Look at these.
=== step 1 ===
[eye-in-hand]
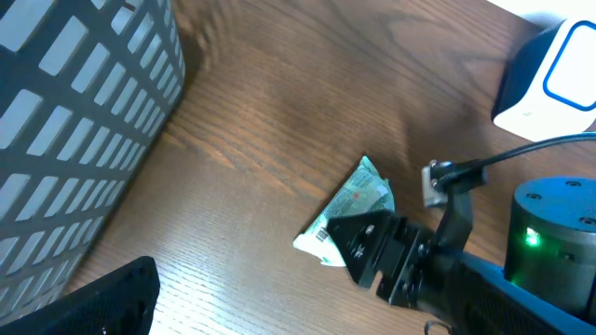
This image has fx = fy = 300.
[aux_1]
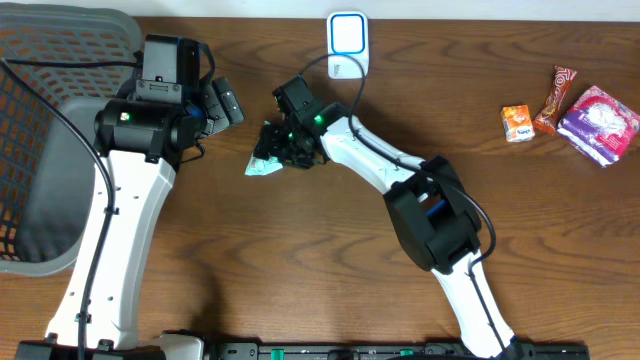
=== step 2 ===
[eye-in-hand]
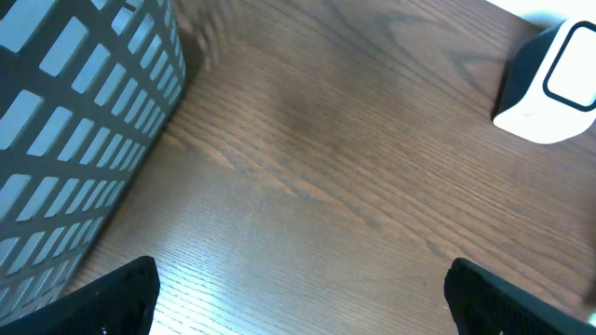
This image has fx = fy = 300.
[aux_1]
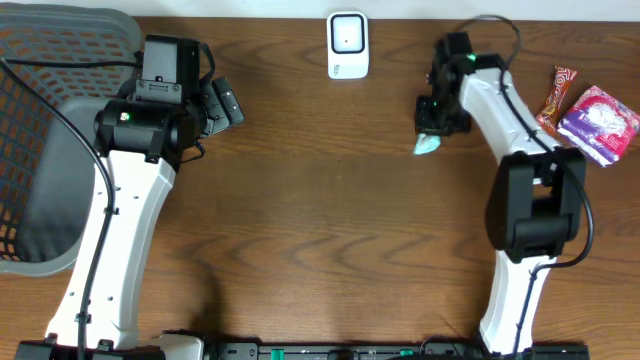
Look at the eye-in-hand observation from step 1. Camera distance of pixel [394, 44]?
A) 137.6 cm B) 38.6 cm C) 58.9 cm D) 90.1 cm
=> B
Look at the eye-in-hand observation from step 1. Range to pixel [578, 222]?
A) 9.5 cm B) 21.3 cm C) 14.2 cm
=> C
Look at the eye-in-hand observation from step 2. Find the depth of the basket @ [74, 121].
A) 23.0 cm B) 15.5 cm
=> B
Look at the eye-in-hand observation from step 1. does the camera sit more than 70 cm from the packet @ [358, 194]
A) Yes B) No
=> B
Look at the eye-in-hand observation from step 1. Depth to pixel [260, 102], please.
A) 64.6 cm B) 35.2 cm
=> B
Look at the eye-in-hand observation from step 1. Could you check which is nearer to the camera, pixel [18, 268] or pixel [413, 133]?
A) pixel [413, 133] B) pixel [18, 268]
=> B
